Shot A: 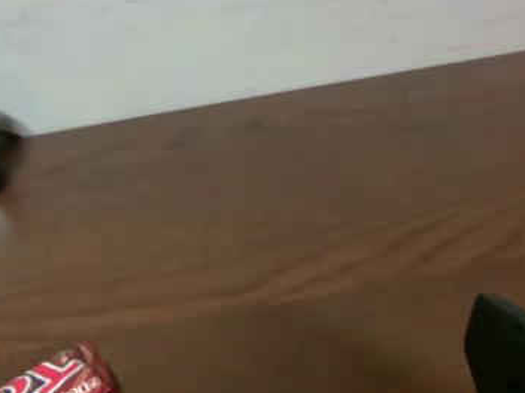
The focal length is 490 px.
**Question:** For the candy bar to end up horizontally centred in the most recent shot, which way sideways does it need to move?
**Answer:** right

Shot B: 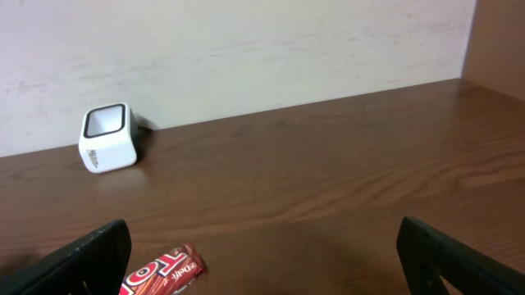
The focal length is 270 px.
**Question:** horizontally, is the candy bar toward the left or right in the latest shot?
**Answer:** left

